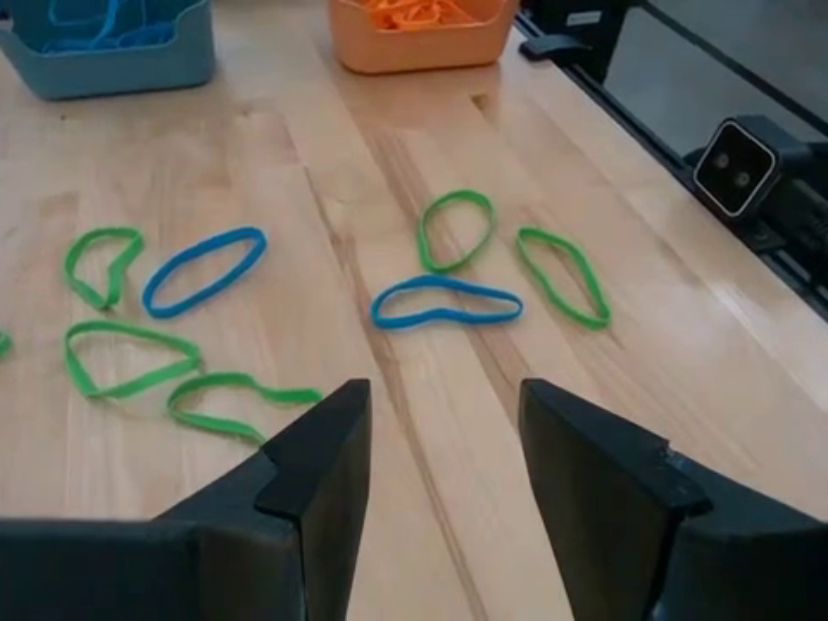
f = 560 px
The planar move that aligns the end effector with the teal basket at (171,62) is 18 centimetres to the left and 9 centimetres up.
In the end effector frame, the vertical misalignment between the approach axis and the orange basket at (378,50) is 10 centimetres up.
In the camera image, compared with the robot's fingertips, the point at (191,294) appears higher.
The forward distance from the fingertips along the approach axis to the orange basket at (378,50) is 37 centimetres.
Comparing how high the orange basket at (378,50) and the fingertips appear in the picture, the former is higher.
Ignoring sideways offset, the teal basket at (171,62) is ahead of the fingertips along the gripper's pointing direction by 35 centimetres.
